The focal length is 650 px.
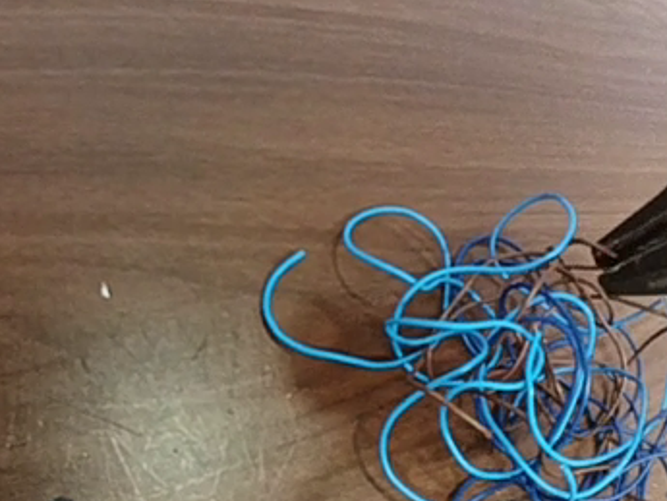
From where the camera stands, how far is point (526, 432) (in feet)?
0.766

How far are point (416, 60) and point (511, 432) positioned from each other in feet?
0.568

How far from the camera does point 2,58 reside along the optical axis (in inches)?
7.97

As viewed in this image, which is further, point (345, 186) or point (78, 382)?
point (345, 186)

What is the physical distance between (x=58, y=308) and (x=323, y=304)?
0.286ft

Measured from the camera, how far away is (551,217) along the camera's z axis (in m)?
0.293

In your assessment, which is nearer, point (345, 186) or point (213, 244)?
point (213, 244)

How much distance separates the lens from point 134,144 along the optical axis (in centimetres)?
21.3

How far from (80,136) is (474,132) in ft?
0.577

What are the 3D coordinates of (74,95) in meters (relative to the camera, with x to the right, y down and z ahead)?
(-0.090, -0.053, 0.210)

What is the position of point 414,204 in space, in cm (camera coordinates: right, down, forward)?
(3.2, -1.8, 25.8)

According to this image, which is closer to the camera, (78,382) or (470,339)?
(78,382)

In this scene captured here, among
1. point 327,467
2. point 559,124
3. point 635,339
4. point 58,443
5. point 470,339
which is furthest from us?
point 559,124

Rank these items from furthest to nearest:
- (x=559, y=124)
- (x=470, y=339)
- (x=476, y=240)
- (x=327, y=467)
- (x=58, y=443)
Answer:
(x=559, y=124) → (x=476, y=240) → (x=470, y=339) → (x=327, y=467) → (x=58, y=443)

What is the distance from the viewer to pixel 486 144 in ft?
0.964

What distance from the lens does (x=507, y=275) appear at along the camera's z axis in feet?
0.844

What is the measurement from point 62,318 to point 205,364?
0.148 ft

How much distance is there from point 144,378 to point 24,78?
0.369ft

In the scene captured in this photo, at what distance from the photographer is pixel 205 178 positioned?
220 mm

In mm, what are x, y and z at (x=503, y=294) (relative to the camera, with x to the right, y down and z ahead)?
(68, 18, 253)

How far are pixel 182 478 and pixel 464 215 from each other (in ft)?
0.510

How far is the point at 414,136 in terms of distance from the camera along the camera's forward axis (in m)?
0.274

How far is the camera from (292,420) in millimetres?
197
